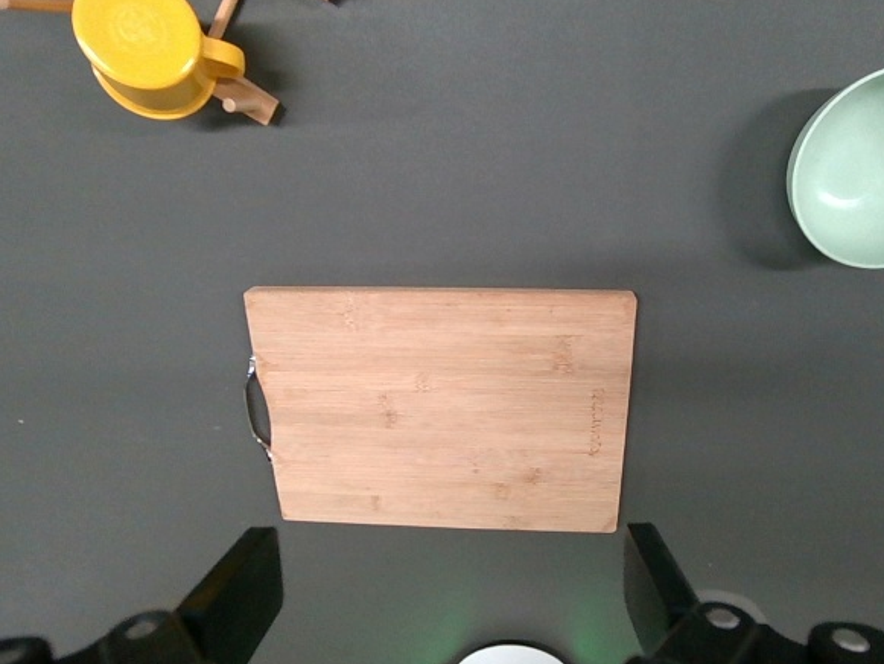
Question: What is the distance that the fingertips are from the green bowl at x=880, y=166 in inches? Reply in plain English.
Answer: The distance from the fingertips to the green bowl is 17.5 inches.

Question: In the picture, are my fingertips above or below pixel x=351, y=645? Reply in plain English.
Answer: The fingertips appear above pixel x=351, y=645 in the picture.

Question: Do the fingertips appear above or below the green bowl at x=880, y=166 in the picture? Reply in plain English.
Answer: In the picture, the fingertips are below the green bowl at x=880, y=166.

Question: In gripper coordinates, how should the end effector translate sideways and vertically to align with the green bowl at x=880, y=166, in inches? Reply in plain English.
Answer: To center the green bowl at x=880, y=166 on the tool axis, the gripper moves 11.7 inches to the right and 6.5 inches up.

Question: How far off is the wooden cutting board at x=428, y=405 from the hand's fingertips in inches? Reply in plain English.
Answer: Measured at the fingertips, my distance to the wooden cutting board is 14.4 inches.

